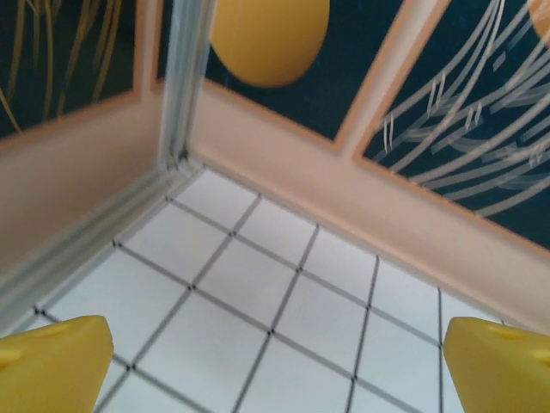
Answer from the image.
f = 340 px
Looking through the camera, pixel [340, 377] is about 0.351m away.
From the lens, pixel [347, 48] is about 0.409m away.
Of the two, pixel [33, 44] and pixel [534, 115], the farther is pixel [534, 115].
The direct distance between pixel [534, 115] and pixel [340, 377] works out to 0.356m.
The range from the camera to pixel [522, 309] is 0.499m.
